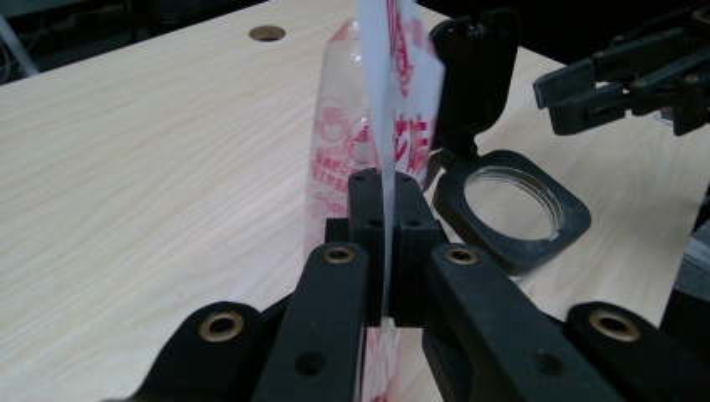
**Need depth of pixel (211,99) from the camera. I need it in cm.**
Roughly 39.2 centimeters from the viewpoint.

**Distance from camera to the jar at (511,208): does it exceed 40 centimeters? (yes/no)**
No.

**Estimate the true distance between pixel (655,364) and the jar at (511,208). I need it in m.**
Roughly 0.202 meters in a straight line.

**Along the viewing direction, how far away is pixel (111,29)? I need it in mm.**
The depth is 1661 millimeters.

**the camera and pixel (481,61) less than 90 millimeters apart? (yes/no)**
No.

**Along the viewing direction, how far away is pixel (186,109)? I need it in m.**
It's about 0.378 meters away.

